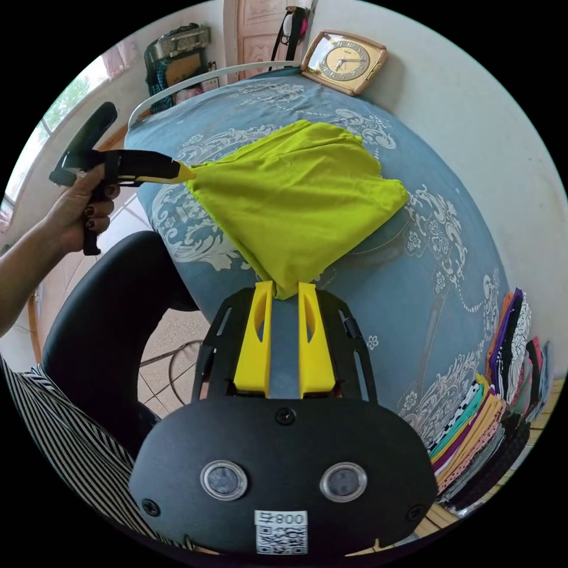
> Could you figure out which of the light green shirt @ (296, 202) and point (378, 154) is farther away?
point (378, 154)
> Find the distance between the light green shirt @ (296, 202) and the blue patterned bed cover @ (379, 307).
23.4 centimeters
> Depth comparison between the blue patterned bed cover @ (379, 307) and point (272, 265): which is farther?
the blue patterned bed cover @ (379, 307)
